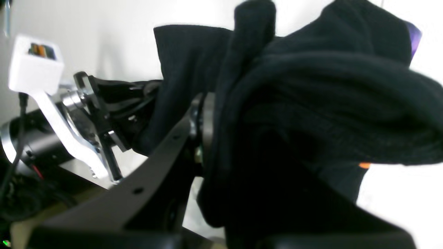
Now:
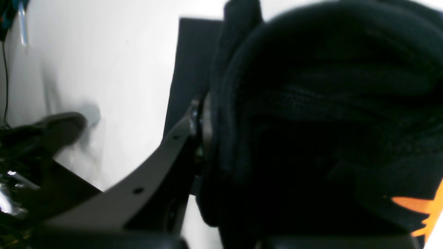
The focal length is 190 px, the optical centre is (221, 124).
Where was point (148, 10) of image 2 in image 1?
[131, 13]
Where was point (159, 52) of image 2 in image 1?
[141, 47]
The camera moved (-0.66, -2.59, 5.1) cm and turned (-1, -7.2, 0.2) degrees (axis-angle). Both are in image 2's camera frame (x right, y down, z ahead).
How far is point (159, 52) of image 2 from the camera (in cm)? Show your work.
Match in image 1: (141, 47)
Lens distortion: small
With the camera's turn undone = (141, 47) rotated by (1, 7.2, -0.2) degrees = (167, 47)
Disparity in x = 167 − 159 = 8 px, too small to triangulate
Estimated depth ≈ 20.9 cm
